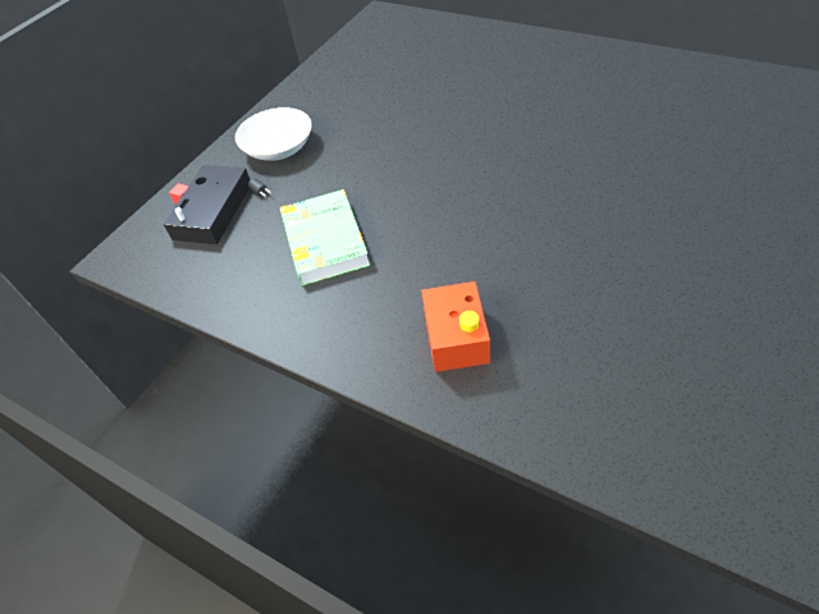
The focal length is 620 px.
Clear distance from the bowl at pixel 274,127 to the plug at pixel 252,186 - 2.0 inches
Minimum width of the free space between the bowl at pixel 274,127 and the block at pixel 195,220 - 1.6 inches
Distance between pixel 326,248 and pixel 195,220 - 10.9 inches
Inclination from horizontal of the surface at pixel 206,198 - 0 degrees
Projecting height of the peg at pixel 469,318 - 0.6 inches
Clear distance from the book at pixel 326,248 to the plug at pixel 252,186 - 2.9 inches
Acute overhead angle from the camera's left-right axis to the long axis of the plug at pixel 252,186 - 47 degrees
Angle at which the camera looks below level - 51 degrees
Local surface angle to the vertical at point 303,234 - 90 degrees
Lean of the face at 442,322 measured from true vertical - 89 degrees
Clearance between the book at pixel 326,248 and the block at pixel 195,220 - 4.3 inches
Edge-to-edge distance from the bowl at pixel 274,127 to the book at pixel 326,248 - 6.1 inches
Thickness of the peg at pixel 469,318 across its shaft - 1.1 inches
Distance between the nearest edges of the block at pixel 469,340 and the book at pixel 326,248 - 6.1 inches
